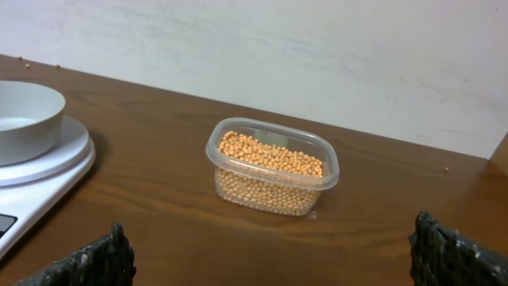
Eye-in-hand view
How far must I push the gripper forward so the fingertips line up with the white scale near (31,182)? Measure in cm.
Estimated 17.2 cm.
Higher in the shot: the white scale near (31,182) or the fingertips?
The white scale near (31,182) is higher in the shot.
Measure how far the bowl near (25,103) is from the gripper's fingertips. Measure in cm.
37.7 cm in a straight line.
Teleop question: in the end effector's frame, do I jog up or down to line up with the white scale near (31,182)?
The gripper should go down.
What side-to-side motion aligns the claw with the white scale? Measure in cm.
Around 23.8 cm left.
